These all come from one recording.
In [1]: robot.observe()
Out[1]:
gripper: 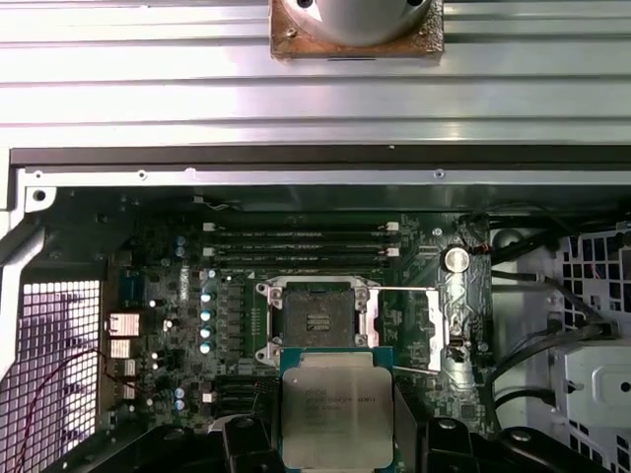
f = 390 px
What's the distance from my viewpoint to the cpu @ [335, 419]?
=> 14.9 centimeters
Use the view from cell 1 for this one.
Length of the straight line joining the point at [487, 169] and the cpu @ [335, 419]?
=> 12.6 centimeters
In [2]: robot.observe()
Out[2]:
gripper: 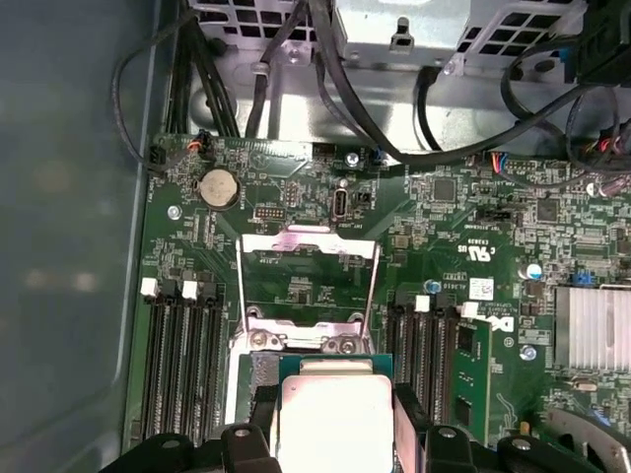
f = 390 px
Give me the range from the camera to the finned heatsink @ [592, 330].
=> 19.9 centimeters
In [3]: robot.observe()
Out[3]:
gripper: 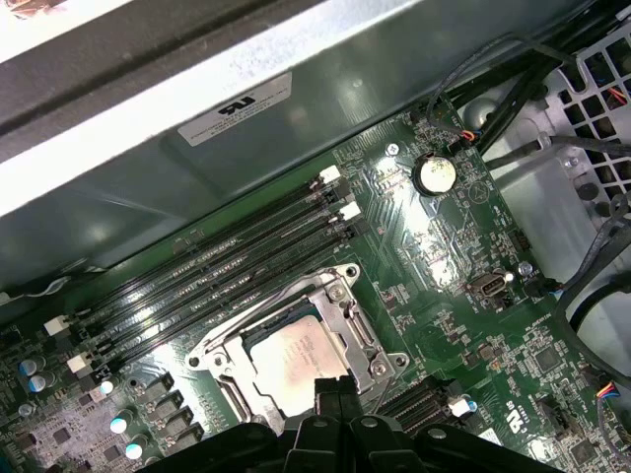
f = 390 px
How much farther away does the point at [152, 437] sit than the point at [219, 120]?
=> 10.3 centimeters
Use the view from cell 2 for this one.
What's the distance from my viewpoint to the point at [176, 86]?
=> 23.4 centimeters
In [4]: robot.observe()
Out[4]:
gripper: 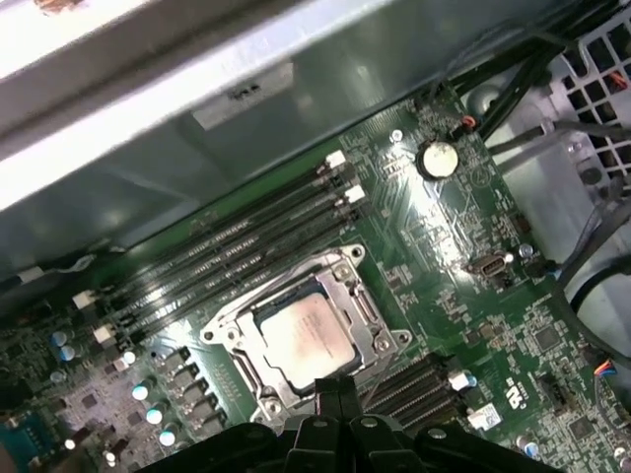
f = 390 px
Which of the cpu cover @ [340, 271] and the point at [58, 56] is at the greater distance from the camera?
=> the cpu cover @ [340, 271]
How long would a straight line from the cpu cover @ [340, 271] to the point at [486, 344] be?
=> 9.7 centimeters
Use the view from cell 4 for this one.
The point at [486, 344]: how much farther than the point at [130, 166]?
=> 11.4 centimeters
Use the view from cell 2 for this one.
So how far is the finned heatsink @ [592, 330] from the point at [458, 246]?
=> 7.9 centimeters
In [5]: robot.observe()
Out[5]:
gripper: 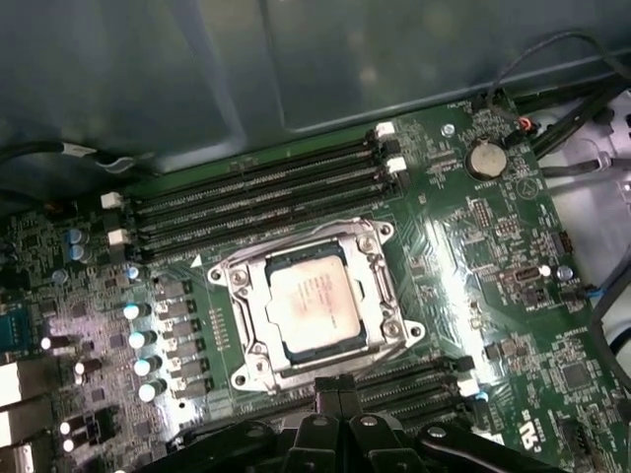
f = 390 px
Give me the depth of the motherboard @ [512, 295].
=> 20.8 centimeters
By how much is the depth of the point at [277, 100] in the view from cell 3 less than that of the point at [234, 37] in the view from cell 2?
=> 12.5 centimeters
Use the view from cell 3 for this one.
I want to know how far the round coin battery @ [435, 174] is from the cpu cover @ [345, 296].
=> 8.1 centimeters
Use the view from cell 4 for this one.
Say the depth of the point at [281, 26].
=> 7.0 centimeters
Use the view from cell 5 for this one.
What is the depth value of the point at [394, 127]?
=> 22.4 centimeters
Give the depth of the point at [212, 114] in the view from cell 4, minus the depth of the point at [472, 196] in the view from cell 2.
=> -10.9 centimeters
